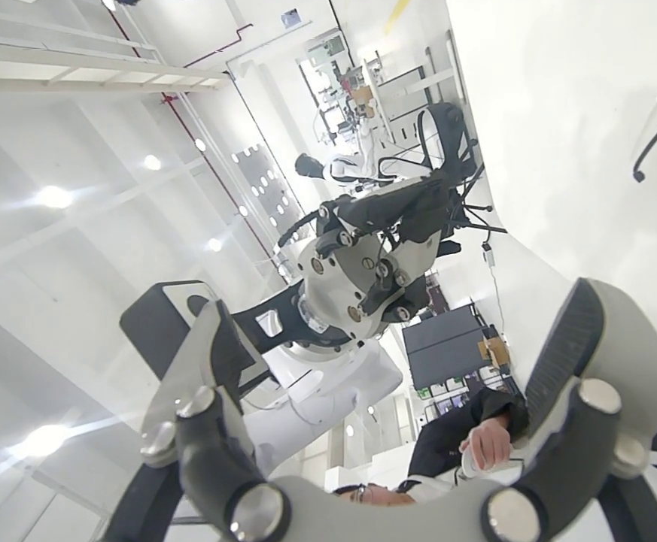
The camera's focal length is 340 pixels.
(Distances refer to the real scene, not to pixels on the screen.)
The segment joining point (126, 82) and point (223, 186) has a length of 2.00 meters.
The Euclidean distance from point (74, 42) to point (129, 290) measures 3.75 meters.
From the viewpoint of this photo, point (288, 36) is 5.89 meters away.
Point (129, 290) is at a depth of 4.72 meters.
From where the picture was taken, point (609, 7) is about 0.17 meters away.
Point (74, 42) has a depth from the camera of 5.59 meters.
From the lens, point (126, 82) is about 6.08 meters away.
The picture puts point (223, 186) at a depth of 6.68 meters.
